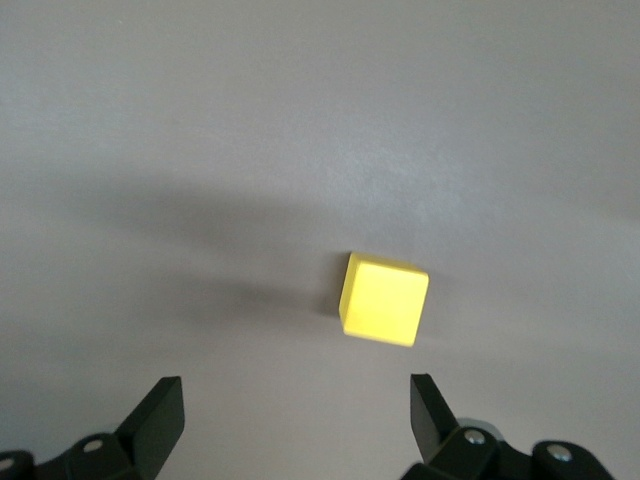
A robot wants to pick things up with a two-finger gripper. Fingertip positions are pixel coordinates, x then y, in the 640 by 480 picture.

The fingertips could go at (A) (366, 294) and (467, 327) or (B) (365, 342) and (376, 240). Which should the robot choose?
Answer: B

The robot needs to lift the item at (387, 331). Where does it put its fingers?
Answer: [[337, 325], [427, 270]]

